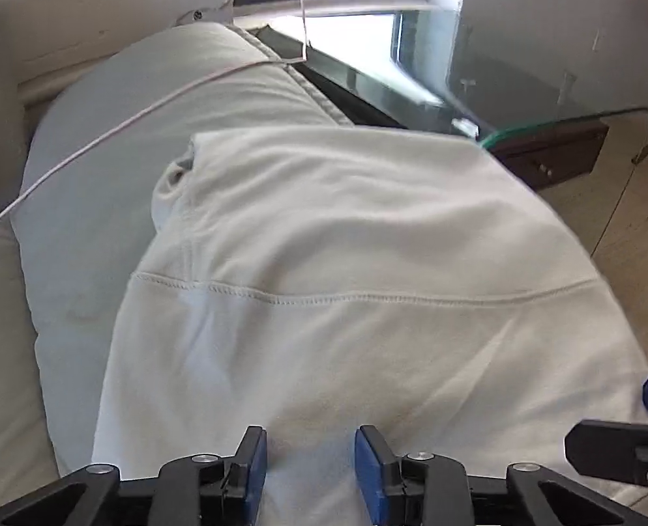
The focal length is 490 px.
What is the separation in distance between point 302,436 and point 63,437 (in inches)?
7.67

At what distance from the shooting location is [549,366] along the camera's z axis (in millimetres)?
179

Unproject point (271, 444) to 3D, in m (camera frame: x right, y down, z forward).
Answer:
(-0.018, 0.063, 0.159)

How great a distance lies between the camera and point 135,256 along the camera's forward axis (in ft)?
0.998

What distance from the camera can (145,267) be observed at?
0.195 metres

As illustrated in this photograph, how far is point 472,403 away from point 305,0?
0.871 m

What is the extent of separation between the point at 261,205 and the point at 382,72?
478 mm

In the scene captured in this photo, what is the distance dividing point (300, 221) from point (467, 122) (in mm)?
379

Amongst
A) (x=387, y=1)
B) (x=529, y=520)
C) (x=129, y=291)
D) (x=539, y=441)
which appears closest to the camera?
(x=529, y=520)

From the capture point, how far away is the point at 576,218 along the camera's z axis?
897mm

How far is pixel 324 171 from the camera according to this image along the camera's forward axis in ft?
0.805

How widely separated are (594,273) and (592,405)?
74 mm

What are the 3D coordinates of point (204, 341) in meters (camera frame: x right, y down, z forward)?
(-0.045, 0.029, 0.178)

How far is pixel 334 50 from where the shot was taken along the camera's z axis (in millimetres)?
675

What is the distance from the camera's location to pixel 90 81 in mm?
493

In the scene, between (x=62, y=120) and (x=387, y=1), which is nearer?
(x=62, y=120)

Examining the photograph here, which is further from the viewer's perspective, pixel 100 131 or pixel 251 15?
pixel 251 15

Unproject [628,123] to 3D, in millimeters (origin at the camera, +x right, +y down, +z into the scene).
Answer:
(503, -248, 671)

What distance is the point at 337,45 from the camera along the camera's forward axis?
696mm

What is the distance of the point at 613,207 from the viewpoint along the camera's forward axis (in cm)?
81.4

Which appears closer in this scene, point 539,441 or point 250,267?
point 539,441

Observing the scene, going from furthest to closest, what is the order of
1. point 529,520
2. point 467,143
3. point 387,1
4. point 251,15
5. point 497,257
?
point 387,1
point 251,15
point 467,143
point 497,257
point 529,520

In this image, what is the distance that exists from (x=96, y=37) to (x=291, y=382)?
2.082ft
